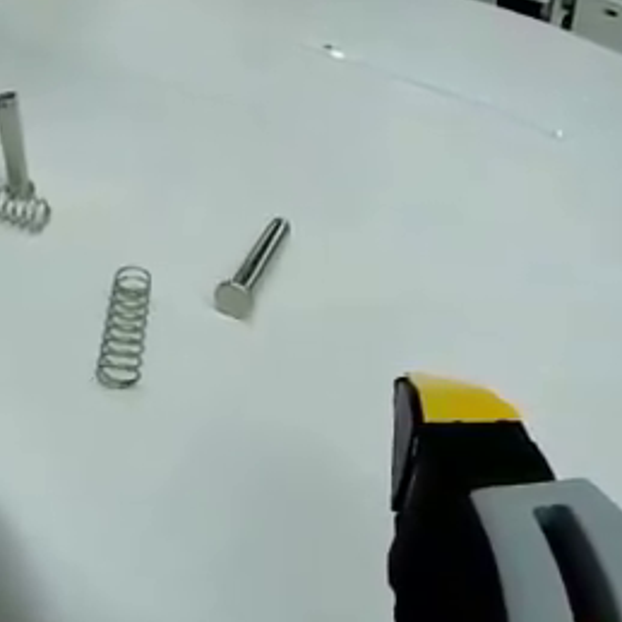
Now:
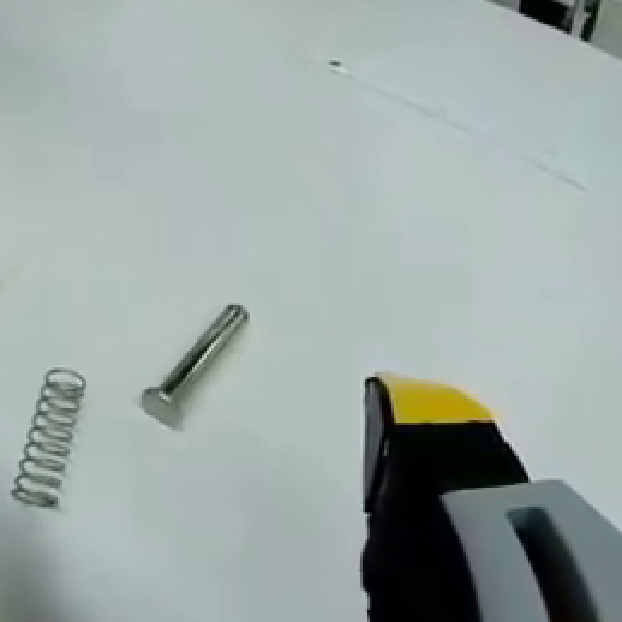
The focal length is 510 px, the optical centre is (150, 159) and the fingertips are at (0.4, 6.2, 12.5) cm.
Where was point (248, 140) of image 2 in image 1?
[263, 106]
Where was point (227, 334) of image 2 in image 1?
[275, 240]
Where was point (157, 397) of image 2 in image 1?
[231, 288]
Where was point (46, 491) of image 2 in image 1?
[126, 375]
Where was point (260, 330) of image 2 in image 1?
[299, 243]
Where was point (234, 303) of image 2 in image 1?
[276, 217]
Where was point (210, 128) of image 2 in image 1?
[227, 97]
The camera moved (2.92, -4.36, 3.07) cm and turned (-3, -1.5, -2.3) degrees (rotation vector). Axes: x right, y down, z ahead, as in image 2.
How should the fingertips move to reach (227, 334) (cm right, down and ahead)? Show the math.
Same point in image 1: (275, 240)
Lens distortion: small
Without the rotation = (275, 240) rotated by (3, 1.5, 2.3) degrees = (285, 218)
Shift in y = 218 − 334 = -116 px
Pixels from centre = 218 − 159 = 59 px
Depth = (focal length × move down − pixels from centre × move ahead) ÷ shift = (510 × (-4.36) − 59 × 3.07) ÷ (-116) = (-2223.6 − 181.13) ÷ (-116) = -2404.73 ÷ (-116) = 20.7 cm
Right of the camera ≈ 3.3 cm
Down from the camera ≈ 7.5 cm
From the fingertips = (right, down, depth) − fingertips = (3.3, 7.5, 20.7) − (0.4, 6.2, 12.5) = (2.9, 1.3, 8.2) cm
Between the fingers? no
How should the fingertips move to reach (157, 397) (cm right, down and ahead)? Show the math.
Same point in image 1: (231, 288)
Lens distortion: too large to triangulate
Depth by eye ≈ 17.2 cm
Right of the camera ≈ 0.3 cm
Down from the camera ≈ 8.7 cm
From the fingertips = (right, down, depth) − fingertips = (0.3, 8.7, 17.2) − (0.4, 6.2, 12.5) = (-0.1, 2.5, 4.7) cm
Between the fingers? no
